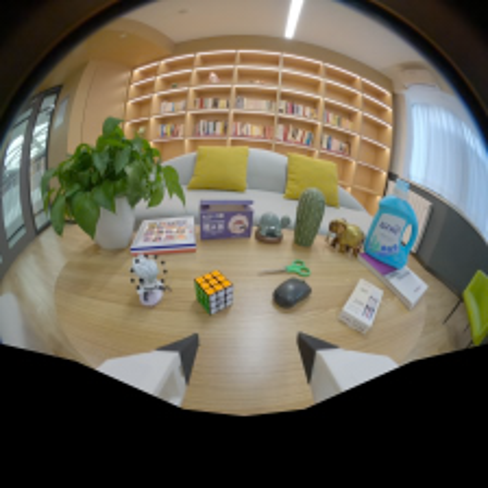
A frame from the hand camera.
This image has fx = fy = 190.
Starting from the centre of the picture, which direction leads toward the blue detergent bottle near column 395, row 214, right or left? Right.
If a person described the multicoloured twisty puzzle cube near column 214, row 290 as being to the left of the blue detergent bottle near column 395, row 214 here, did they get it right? Yes.
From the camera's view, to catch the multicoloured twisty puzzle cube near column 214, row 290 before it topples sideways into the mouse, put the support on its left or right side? Right.
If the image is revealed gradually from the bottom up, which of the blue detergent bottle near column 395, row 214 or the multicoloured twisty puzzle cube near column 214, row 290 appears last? The blue detergent bottle.
